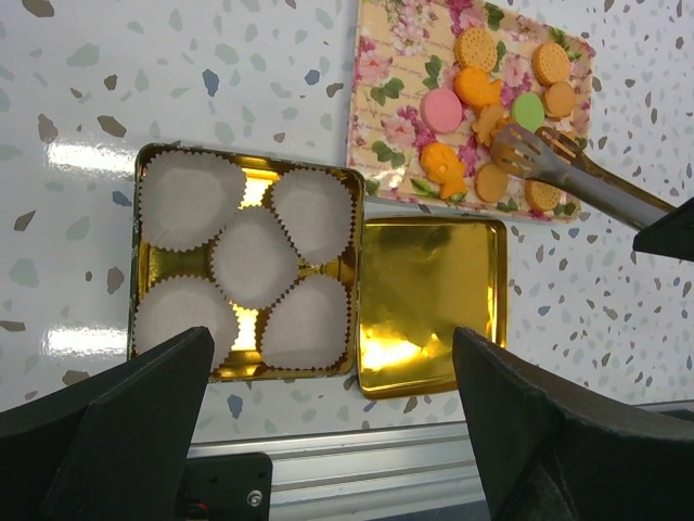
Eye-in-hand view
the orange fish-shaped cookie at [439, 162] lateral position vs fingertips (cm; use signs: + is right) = 9
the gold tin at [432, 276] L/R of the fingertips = right
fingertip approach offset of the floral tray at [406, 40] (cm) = 35
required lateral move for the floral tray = right
